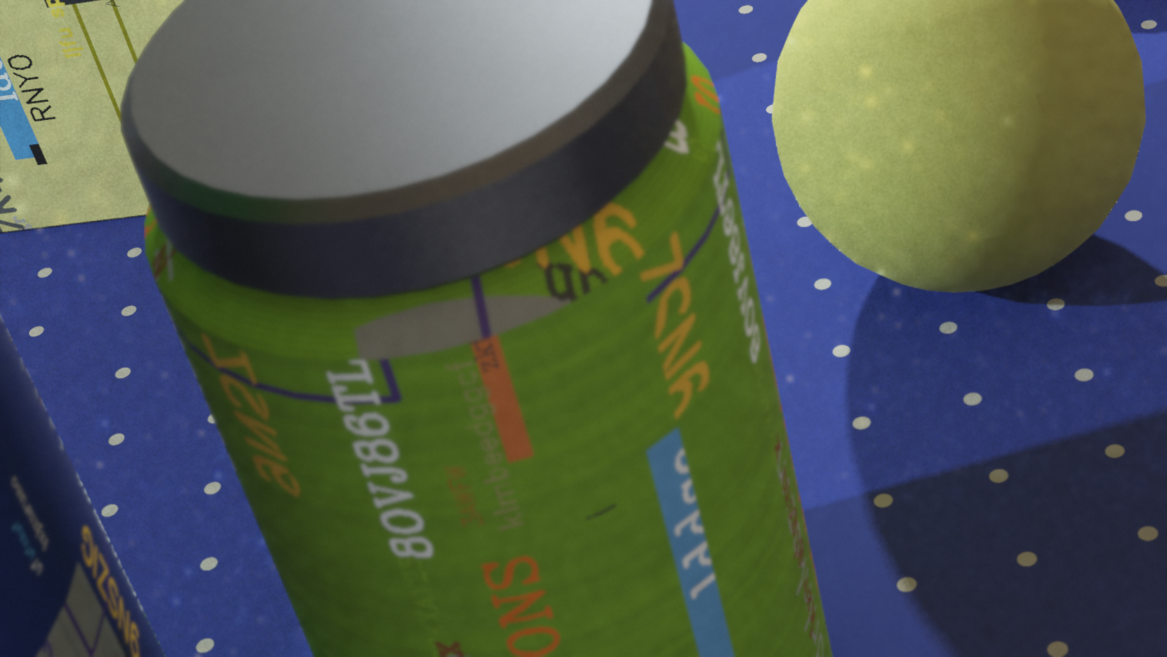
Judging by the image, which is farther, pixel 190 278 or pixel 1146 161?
pixel 1146 161

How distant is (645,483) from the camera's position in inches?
11.28

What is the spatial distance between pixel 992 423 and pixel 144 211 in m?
0.200

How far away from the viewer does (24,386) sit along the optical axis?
27.9cm

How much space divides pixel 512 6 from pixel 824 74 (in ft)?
0.423

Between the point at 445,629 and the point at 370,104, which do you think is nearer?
the point at 370,104

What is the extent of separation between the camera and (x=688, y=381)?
285mm

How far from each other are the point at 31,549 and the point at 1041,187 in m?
0.192

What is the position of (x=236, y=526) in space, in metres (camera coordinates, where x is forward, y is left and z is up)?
(0.422, 0.064, -0.036)

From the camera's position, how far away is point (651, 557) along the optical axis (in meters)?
0.294

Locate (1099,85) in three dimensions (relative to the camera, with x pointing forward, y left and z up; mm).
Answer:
(390, -88, 41)

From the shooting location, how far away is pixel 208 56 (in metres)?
0.284

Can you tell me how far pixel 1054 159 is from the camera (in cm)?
38.8

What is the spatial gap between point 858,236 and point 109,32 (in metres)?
0.167

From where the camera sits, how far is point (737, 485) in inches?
11.86

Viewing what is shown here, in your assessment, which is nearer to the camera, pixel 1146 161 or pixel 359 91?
pixel 359 91

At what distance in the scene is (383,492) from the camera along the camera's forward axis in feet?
0.918

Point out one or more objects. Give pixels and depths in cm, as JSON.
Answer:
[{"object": "ball", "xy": [959, 132], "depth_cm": 38.5}]
